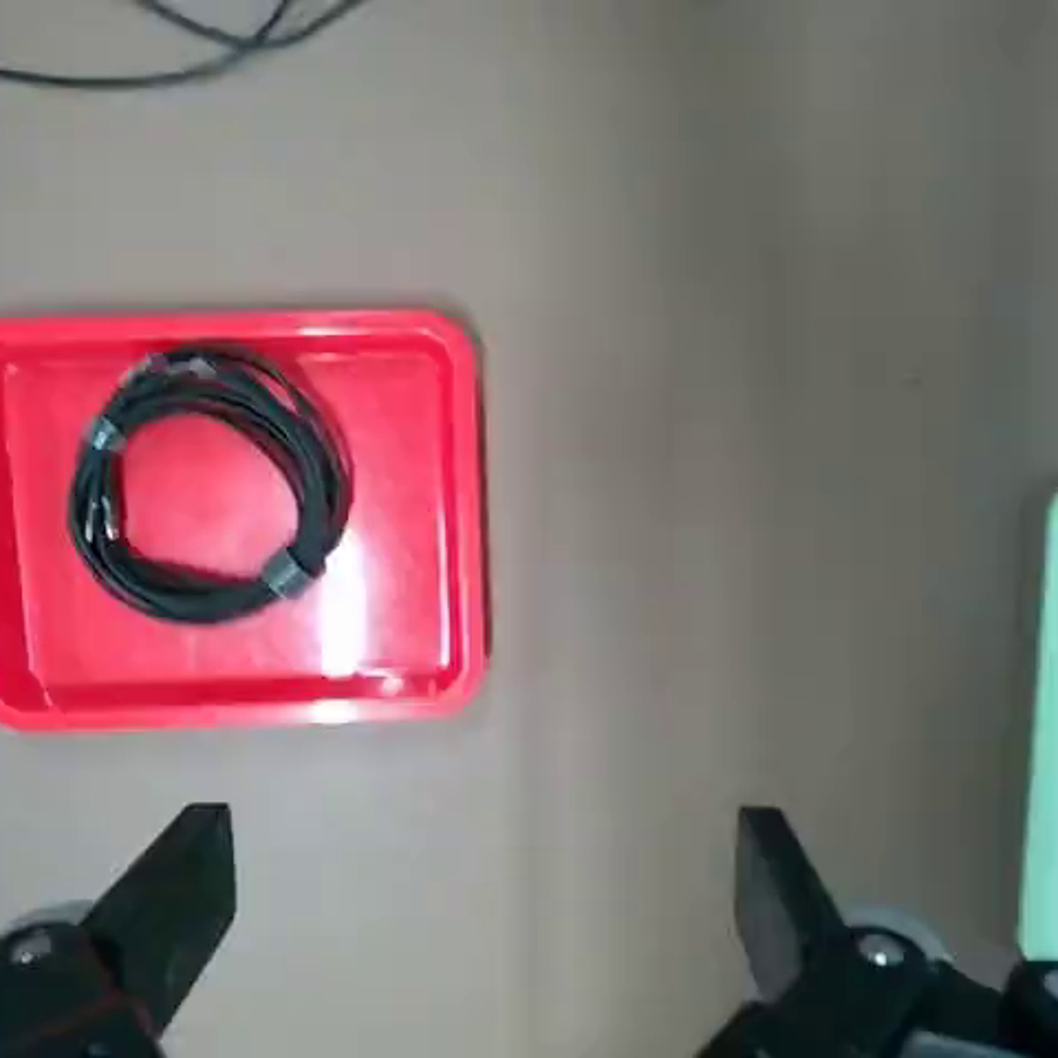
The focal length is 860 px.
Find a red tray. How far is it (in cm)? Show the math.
Position in the image: (380, 640)
Edge pixels: (208, 316), (220, 723)
Size in the image = sqrt((220 - 208)^2 + (723 - 316)^2) = 407 px
Real size ≈ 26.4 cm
Distance from the camera = focal length * real size / size in the image = 860 * 26.4 / 407 = 55.8 cm
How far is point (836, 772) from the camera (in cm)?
61.4
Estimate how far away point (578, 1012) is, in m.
0.62
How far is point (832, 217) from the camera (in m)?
0.57
